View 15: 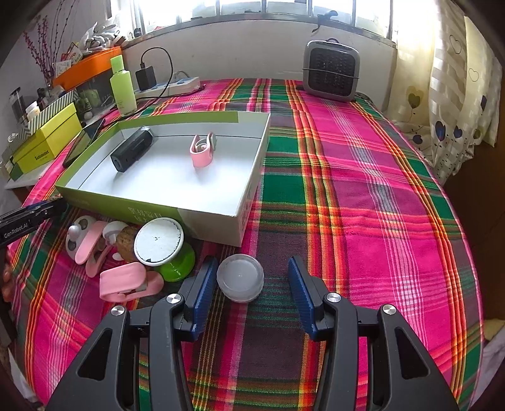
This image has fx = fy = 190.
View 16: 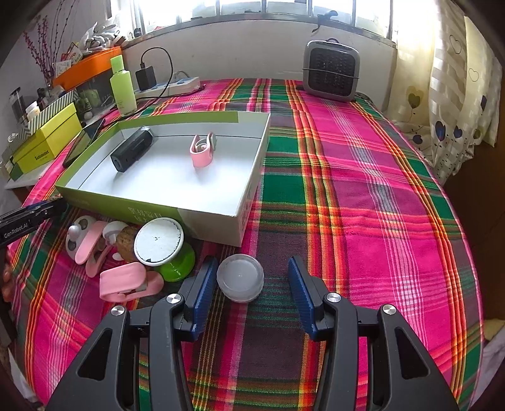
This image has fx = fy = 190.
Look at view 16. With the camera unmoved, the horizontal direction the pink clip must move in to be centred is right.
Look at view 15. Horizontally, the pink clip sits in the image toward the left.
